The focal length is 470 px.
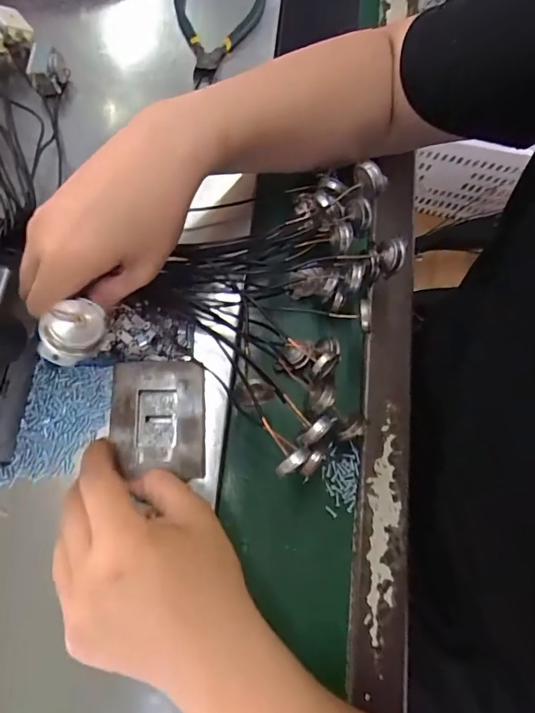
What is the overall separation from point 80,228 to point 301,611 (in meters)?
0.30

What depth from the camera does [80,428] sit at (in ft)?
1.10

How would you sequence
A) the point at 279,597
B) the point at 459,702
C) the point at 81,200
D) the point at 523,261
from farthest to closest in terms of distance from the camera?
the point at 459,702, the point at 279,597, the point at 523,261, the point at 81,200

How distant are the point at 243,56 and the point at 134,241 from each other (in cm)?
29.5

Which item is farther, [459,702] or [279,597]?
[459,702]

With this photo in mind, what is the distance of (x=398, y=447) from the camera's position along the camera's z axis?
37.2cm

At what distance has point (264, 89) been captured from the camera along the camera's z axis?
300mm

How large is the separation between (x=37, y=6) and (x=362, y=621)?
62.4 centimetres

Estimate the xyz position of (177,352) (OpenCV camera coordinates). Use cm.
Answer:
(-7.0, -0.4, 34.9)

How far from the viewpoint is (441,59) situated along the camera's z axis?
0.31 meters

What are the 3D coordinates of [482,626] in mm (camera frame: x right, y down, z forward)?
(165, 209, 405)

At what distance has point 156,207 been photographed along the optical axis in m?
0.25

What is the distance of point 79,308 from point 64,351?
0.02 m

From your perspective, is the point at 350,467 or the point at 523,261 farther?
the point at 350,467

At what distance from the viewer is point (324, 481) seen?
1.196 ft

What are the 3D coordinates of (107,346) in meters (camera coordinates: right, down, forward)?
(-0.124, -0.009, 0.345)

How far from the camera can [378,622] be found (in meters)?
0.35

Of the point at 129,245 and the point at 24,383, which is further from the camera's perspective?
the point at 24,383

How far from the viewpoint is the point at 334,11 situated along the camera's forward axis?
49.7 centimetres

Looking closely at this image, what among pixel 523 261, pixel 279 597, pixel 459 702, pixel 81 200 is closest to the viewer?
pixel 81 200

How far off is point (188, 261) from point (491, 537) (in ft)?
1.05

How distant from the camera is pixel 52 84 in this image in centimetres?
38.6

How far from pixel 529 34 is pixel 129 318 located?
12.23 inches
